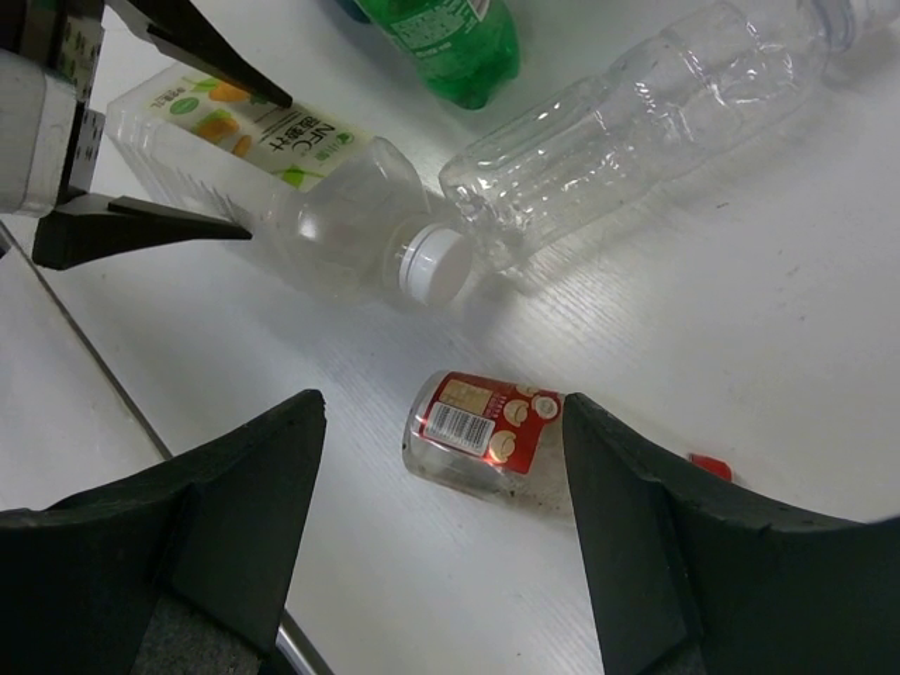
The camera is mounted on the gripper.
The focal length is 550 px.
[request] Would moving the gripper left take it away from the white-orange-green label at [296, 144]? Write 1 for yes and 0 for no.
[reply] 0
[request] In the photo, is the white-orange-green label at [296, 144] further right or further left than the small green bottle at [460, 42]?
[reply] left
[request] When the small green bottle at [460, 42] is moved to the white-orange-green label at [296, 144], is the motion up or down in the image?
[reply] down
